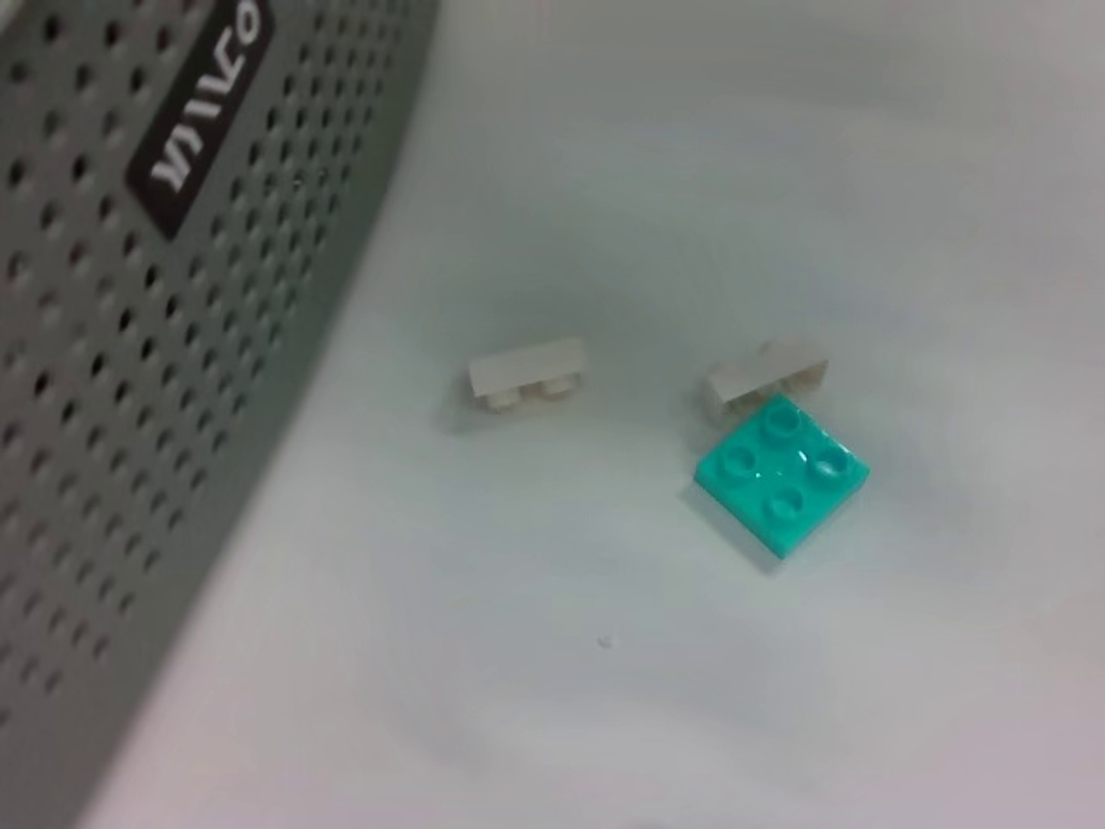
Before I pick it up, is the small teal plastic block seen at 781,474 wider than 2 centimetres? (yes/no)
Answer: yes
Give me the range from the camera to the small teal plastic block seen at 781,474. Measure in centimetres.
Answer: 26.9 centimetres
